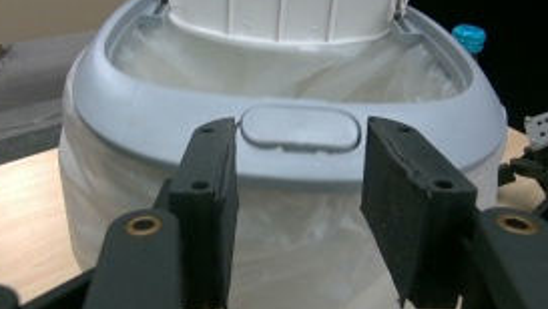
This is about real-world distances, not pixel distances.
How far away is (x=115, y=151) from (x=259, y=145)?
5.0 cm

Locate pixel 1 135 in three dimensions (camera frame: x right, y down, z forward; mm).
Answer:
(-1013, -70, 1590)

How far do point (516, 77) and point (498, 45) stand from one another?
0.062m

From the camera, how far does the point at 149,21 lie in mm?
251

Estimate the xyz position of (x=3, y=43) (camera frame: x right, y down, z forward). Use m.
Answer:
(-0.950, -0.389, 1.478)

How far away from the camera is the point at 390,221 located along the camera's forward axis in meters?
0.091

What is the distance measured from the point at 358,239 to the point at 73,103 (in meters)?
0.121

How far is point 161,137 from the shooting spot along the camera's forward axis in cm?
15.0

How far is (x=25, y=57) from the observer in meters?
2.102

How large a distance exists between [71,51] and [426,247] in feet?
8.006

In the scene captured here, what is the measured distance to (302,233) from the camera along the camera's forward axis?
0.513 ft

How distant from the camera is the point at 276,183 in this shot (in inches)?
5.57

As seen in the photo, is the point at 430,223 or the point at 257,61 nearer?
the point at 430,223

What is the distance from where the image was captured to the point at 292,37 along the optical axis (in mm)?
285

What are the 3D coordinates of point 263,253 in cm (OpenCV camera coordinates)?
(-0.4, 3.6, 16.0)

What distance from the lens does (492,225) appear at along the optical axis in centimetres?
7.1

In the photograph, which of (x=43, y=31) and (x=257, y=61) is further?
(x=43, y=31)

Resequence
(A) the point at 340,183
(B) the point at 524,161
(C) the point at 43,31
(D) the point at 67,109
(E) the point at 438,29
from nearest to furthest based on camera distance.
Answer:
1. (A) the point at 340,183
2. (D) the point at 67,109
3. (E) the point at 438,29
4. (B) the point at 524,161
5. (C) the point at 43,31

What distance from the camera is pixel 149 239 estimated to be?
0.068m

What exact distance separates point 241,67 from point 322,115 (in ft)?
0.488

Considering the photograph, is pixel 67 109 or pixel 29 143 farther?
pixel 29 143

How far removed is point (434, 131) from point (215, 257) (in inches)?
4.46

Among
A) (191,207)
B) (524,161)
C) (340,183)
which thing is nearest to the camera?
(191,207)
